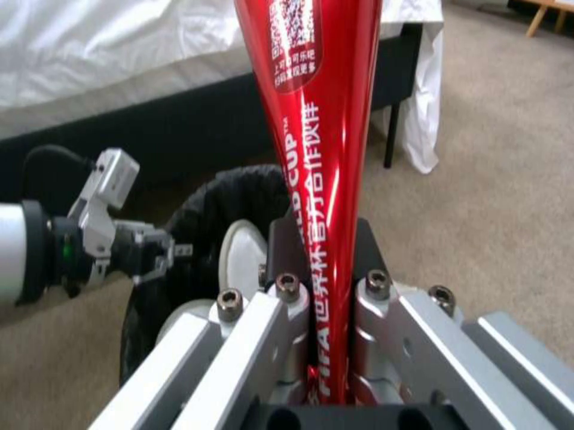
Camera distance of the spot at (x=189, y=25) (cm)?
55.4 cm or so.

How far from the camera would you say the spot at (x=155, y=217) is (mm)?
Maybe 813 mm.

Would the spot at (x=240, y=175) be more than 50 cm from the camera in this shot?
No.

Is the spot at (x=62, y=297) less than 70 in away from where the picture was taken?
Yes.

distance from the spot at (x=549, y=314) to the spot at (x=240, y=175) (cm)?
72.7 cm or so.

